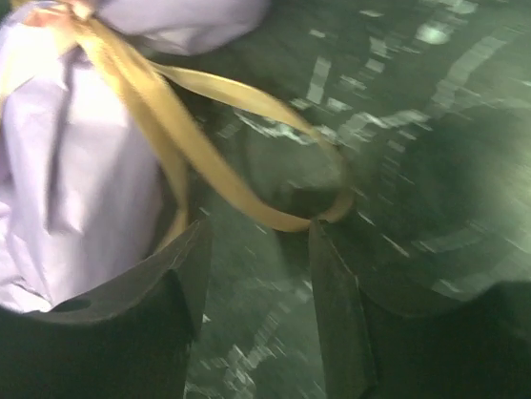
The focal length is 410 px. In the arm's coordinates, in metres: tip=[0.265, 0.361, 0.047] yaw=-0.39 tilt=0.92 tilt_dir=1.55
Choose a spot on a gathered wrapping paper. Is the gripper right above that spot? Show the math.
Gathered wrapping paper: pixel (46, 199)
Where the gripper would land: (288, 216)
Error right in the image ≈ -0.059 m
Error up in the image ≈ 0.012 m
Image right, in the arm's axes = (cos(yaw), sin(yaw)) = (cos(-0.39), sin(-0.39)) = (0.925, -0.380)
Image up, in the arm's axes = (-sin(yaw), cos(yaw)) = (0.380, 0.925)
Move = error right × image right + error up × image up = -0.059 × (0.925, -0.380) + 0.012 × (0.380, 0.925) = (-0.050, 0.034) m
Goal = tip + move = (0.265, 0.361) + (-0.050, 0.034) = (0.215, 0.395) m
Length of the move = √((-0.050)² + 0.034²) = 0.060 m
Lined up (within 0.02 m)? 0.060 ≥ 0.02, so no
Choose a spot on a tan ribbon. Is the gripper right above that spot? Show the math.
Tan ribbon: pixel (133, 74)
Where the gripper would land: (288, 216)
Error right in the image ≈ -0.037 m
Error up in the image ≈ 0.054 m
Image right, in the arm's axes = (cos(yaw), sin(yaw)) = (cos(-0.39), sin(-0.39)) = (0.925, -0.380)
Image up, in the arm's axes = (-sin(yaw), cos(yaw)) = (0.380, 0.925)
Move = error right × image right + error up × image up = -0.037 × (0.925, -0.380) + 0.054 × (0.380, 0.925) = (-0.014, 0.064) m
Goal = tip + move = (0.265, 0.361) + (-0.014, 0.064) = (0.251, 0.425) m
Length of the move = √((-0.014)² + 0.064²) = 0.066 m
Lined up (within 0.02 m)? 0.066 ≥ 0.02, so no
